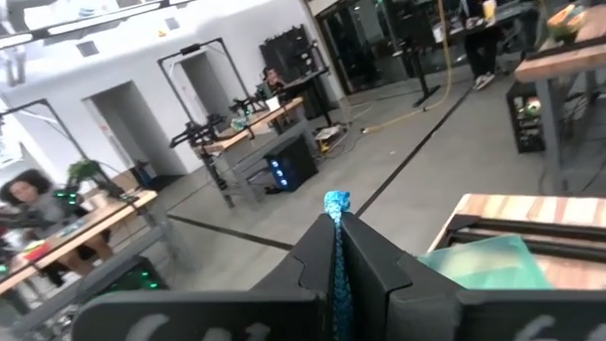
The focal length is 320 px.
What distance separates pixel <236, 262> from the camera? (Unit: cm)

280.1cm

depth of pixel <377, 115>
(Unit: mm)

5001mm

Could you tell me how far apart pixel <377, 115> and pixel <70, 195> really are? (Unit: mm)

4021mm

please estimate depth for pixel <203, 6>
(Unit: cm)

493.2cm

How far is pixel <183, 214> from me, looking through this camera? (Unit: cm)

457.8cm

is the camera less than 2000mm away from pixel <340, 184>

no

